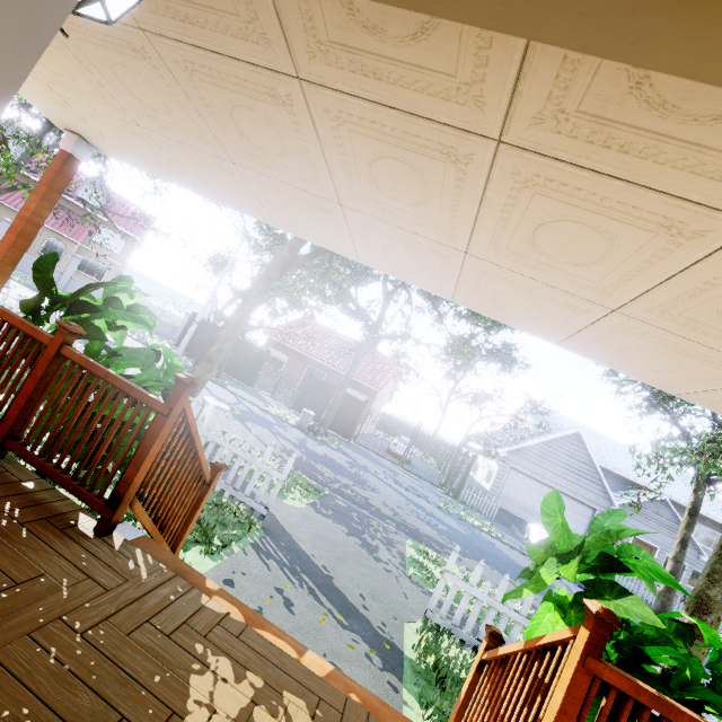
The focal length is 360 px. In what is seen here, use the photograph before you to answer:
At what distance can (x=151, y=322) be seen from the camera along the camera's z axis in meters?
4.28

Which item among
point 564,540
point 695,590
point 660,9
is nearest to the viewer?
point 660,9

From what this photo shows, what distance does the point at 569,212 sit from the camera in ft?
5.60

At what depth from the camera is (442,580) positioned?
5164 mm

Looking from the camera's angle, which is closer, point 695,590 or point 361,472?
point 695,590

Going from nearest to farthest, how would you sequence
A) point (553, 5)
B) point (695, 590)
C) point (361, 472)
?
1. point (553, 5)
2. point (695, 590)
3. point (361, 472)

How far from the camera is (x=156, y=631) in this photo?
6.26ft

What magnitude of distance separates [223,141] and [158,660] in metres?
3.21

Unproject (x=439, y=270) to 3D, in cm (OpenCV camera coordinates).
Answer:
(64, -74, 295)

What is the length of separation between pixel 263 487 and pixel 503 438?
83.7 feet

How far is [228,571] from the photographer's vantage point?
13.2 ft

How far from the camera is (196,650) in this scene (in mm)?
1916

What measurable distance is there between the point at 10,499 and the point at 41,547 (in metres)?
0.51

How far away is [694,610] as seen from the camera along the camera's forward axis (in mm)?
6738

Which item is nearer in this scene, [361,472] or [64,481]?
[64,481]

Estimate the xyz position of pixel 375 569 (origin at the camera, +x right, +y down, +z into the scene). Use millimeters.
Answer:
(242, 3574, 6199)

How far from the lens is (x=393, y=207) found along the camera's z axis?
7.86ft

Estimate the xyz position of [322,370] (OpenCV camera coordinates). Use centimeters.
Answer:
(-300, 74, 2784)

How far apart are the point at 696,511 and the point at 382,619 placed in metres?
18.3

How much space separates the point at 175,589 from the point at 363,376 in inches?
979

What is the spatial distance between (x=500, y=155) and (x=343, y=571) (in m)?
5.82

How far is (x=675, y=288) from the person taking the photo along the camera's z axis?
6.04 feet

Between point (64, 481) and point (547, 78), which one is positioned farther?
point (64, 481)
